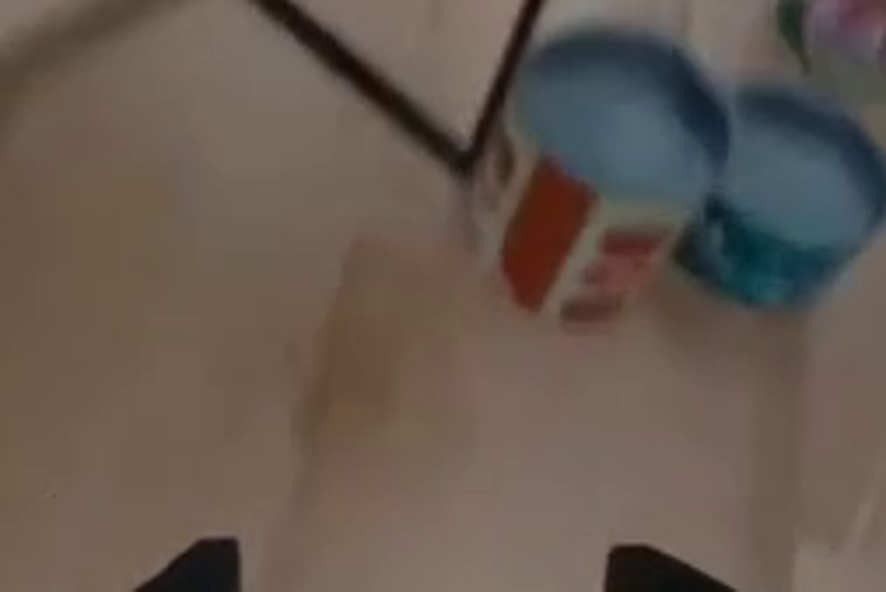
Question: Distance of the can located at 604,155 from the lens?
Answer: 0.30 m.

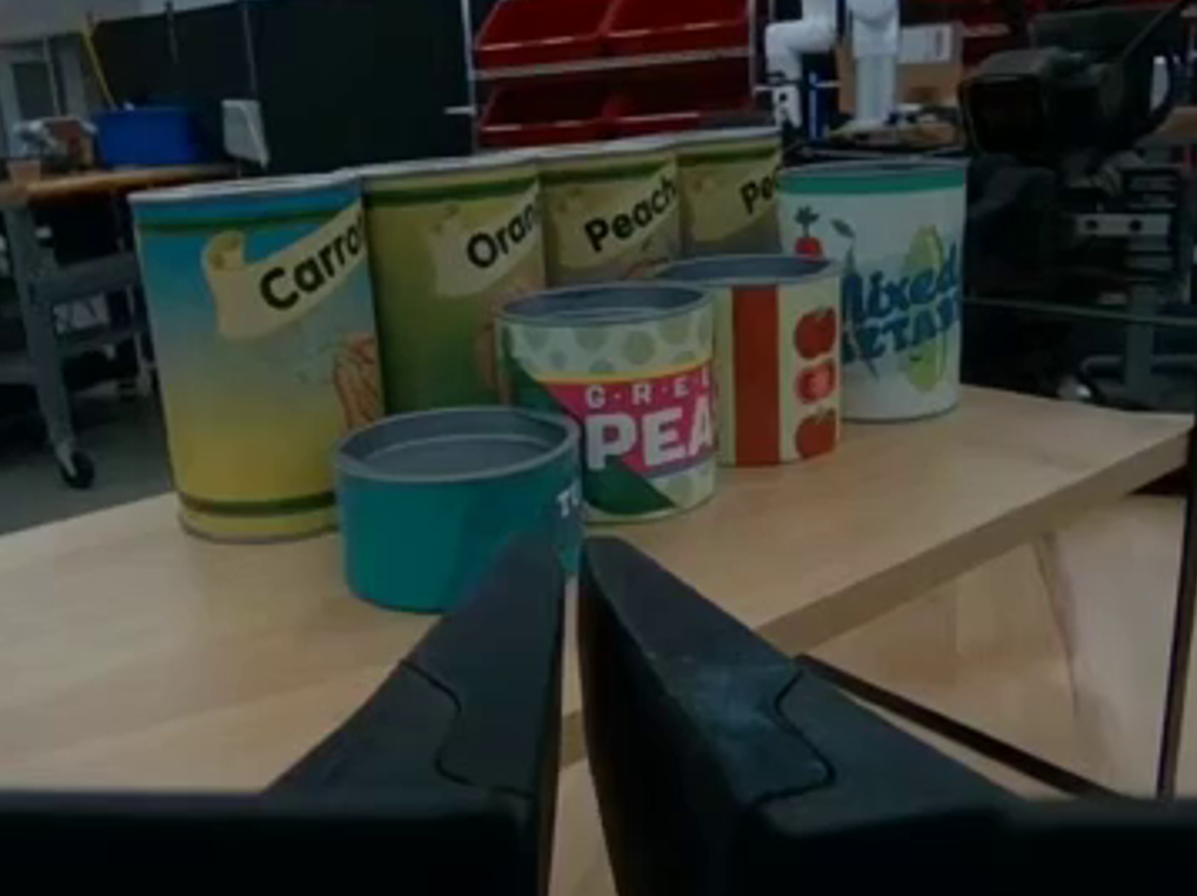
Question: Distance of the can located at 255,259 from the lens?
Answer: 0.29 m.

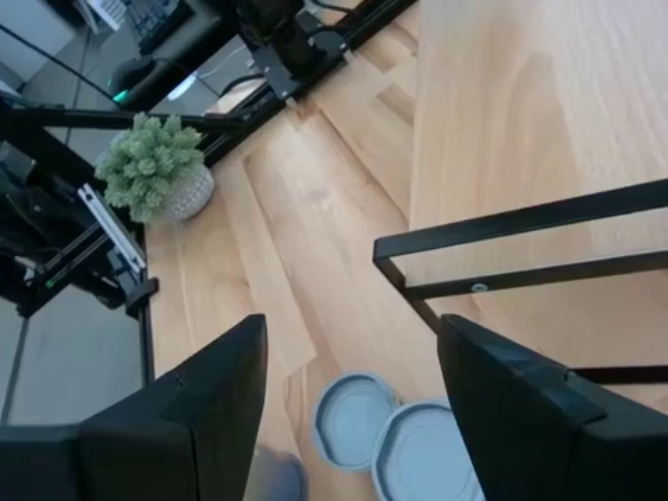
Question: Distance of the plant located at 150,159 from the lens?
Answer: 0.57 m.

